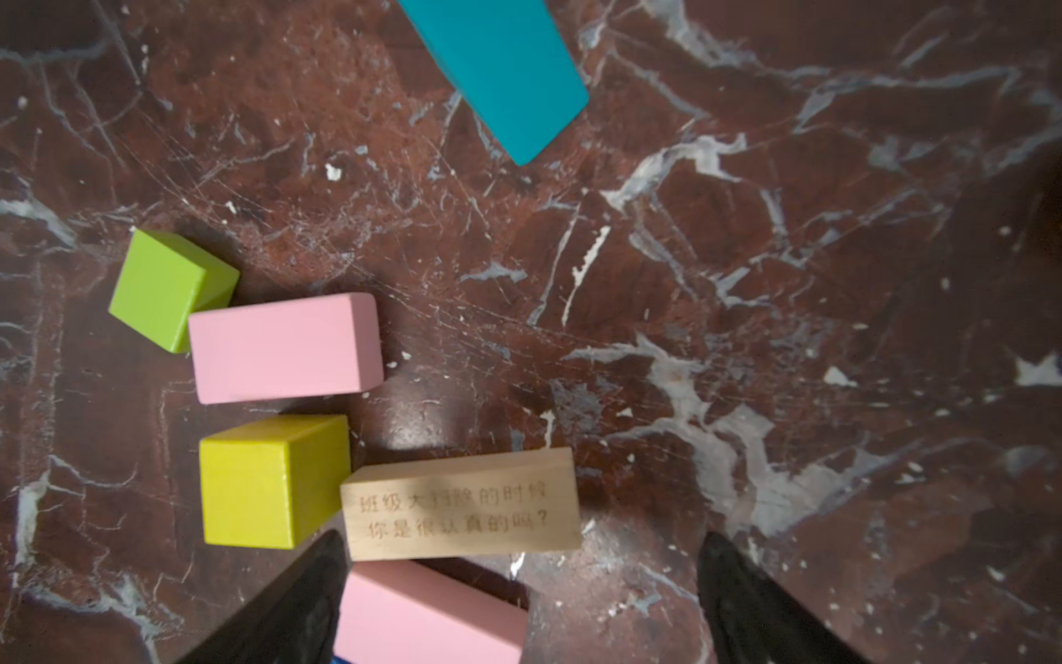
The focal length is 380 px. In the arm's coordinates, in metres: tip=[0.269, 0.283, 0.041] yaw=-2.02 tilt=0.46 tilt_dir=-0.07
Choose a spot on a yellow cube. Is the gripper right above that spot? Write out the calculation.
Yellow cube: at (270, 480)
Where the gripper would land: (525, 510)
Gap right in the image ≈ -0.073 m
Gap up in the image ≈ 0.009 m
Image right, in the arm's axes = (cos(yaw), sin(yaw)) = (cos(-2.02), sin(-2.02)) = (-0.434, -0.901)
Image up, in the arm's axes = (-sin(yaw), cos(yaw)) = (0.901, -0.434)
Move = gap right · image right + gap up · image up = -0.073 · (-0.434, -0.901) + 0.009 · (0.901, -0.434) = (0.040, 0.062) m
Target = tip + move = (0.269, 0.283) + (0.040, 0.062) = (0.309, 0.345) m
Distance to move = √(0.040² + 0.062²) = 0.074 m
Lined up (within 0.02 m)? 0.074 ≥ 0.02, so no
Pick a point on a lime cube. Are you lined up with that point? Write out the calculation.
Lime cube: at (166, 288)
Where the gripper would land: (525, 510)
Gap right in the image ≈ -0.122 m
Gap up in the image ≈ 0.063 m
Image right, in the arm's axes = (cos(yaw), sin(yaw)) = (cos(-2.02), sin(-2.02)) = (-0.434, -0.901)
Image up, in the arm's axes = (-sin(yaw), cos(yaw)) = (0.901, -0.434)
Move = gap right · image right + gap up · image up = -0.122 · (-0.434, -0.901) + 0.063 · (0.901, -0.434) = (0.110, 0.083) m
Target = tip + move = (0.269, 0.283) + (0.110, 0.083) = (0.379, 0.366) m
Distance to move = √(0.110² + 0.083²) = 0.138 m
Lined up (within 0.02 m)? 0.138 ≥ 0.02, so no
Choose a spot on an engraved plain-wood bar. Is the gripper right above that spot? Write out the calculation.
Engraved plain-wood bar: at (459, 502)
Where the gripper would land: (525, 510)
Gap right in the image ≈ -0.020 m
Gap up in the image ≈ 0.000 m
Image right, in the arm's axes = (cos(yaw), sin(yaw)) = (cos(-2.02), sin(-2.02)) = (-0.434, -0.901)
Image up, in the arm's axes = (-sin(yaw), cos(yaw)) = (0.901, -0.434)
Move = gap right · image right + gap up · image up = -0.020 · (-0.434, -0.901) + 0.000 · (0.901, -0.434) = (0.009, 0.018) m
Target = tip + move = (0.269, 0.283) + (0.009, 0.018) = (0.278, 0.301) m
Distance to move = √(0.009² + 0.018²) = 0.02012 m
Lined up (within 0.02 m)? 0.02012 ≥ 0.02, so no
